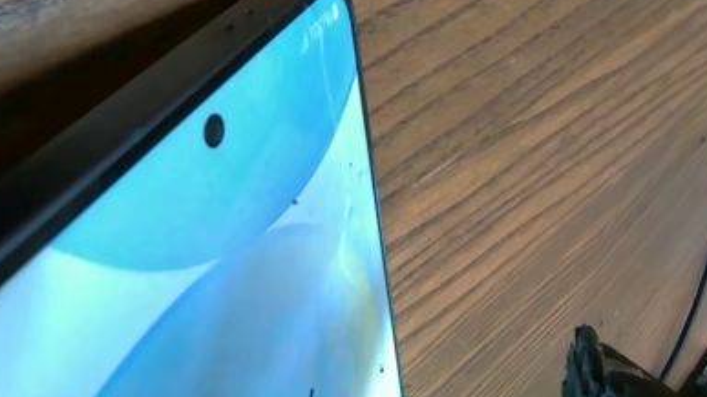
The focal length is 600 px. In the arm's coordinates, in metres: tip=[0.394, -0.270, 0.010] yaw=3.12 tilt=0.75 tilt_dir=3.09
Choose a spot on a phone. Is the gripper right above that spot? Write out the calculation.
Phone: pixel (152, 346)
Spot straight below the gripper: (333, 329)
Offset right in the image ≈ -0.033 m
Offset up in the image ≈ 0.023 m (measured parallel to the ground, though from here the point appears below the landing spot)
Image right, in the arm's axes = (cos(yaw), sin(yaw)) = (cos(3.12), sin(3.12)) = (-1.000, 0.022)
Image up, in the arm's axes = (-sin(yaw), cos(yaw)) = (-0.022, -1.000)
Move = offset right × image right + offset up × image up = -0.033 × (-1.000, 0.022) + 0.023 × (-0.022, -1.000) = (0.032, -0.024) m
Target = tip + move = (0.394, -0.270) + (0.032, -0.024) = (0.426, -0.294) m
Distance to move = √(0.032² + (-0.024)²) = 0.040 m
Lined up (within 0.02 m)? 0.040 ≥ 0.02, so no
